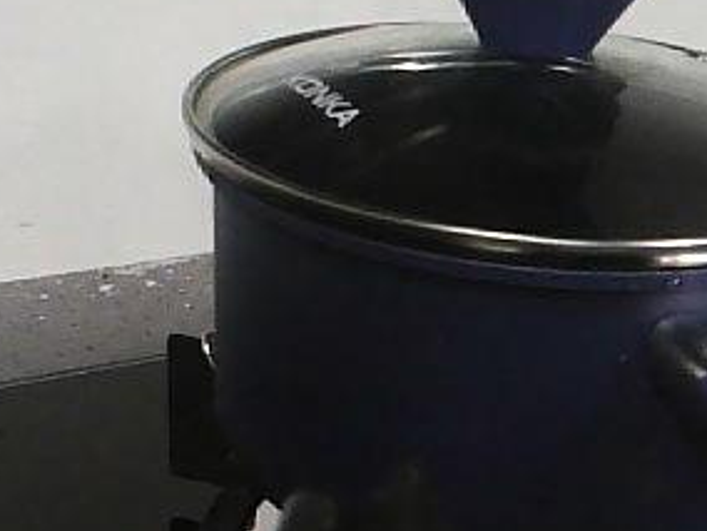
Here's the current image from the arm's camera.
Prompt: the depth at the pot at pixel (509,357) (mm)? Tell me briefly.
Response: Along the camera's viewing axis, the pot at pixel (509,357) is 240 millimetres out.

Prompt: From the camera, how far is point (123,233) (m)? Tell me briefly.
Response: In this image, the depth of point (123,233) is roughly 0.565 metres.

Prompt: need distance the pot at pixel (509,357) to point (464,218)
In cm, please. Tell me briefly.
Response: The segment joining the pot at pixel (509,357) and point (464,218) has a length of 2.9 centimetres.

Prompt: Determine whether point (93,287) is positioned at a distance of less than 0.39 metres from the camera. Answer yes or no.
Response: No

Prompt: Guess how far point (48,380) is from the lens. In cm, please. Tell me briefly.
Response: Point (48,380) has a depth from the camera of 46.7 centimetres.

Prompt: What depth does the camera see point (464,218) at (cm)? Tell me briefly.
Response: The estimated depth of point (464,218) from the camera is 23.4 centimetres.

